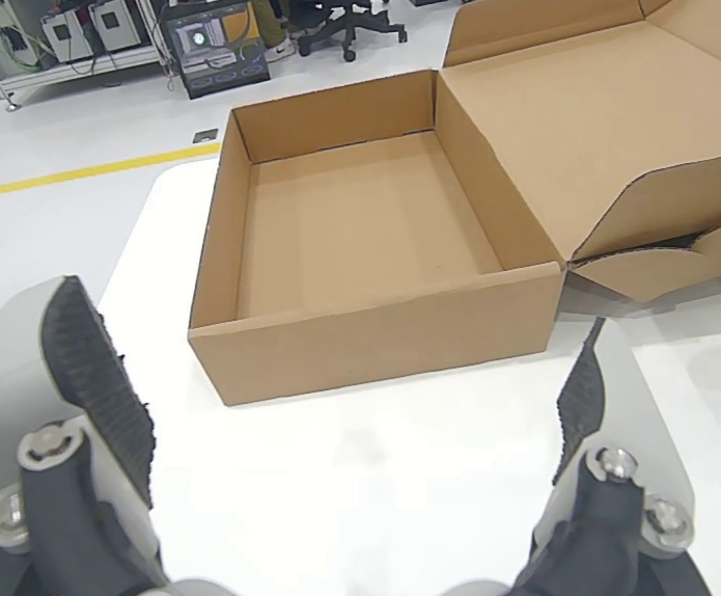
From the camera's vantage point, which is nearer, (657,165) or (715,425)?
(715,425)

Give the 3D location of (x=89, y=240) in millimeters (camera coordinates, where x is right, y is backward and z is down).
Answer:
(-1008, -1788, -215)

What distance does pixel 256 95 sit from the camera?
2.60 meters

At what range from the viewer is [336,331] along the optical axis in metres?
0.28

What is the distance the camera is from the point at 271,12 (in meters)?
2.72

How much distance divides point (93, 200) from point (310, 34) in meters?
1.70

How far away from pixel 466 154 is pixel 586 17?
0.21 m

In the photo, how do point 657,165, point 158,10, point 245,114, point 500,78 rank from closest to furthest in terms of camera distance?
point 657,165 → point 500,78 → point 245,114 → point 158,10

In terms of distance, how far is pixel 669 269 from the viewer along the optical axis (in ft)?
0.89

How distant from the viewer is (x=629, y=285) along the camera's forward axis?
276 mm

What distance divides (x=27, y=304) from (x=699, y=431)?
30.5cm

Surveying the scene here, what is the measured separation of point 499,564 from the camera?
22.9cm

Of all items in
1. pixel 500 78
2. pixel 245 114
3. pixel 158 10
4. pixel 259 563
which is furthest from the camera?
pixel 158 10

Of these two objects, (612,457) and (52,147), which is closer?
(612,457)

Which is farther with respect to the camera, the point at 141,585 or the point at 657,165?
the point at 657,165

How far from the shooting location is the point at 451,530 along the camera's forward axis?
0.798ft

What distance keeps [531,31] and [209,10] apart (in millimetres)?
2541

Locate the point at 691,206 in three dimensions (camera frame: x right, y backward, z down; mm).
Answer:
(166, -249, -46)

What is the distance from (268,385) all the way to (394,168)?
272 millimetres

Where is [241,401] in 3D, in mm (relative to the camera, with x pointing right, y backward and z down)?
(-75, -308, 65)

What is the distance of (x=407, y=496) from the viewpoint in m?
0.26

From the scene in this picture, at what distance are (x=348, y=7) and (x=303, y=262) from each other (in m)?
2.89

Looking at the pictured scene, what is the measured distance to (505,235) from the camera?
34.8cm
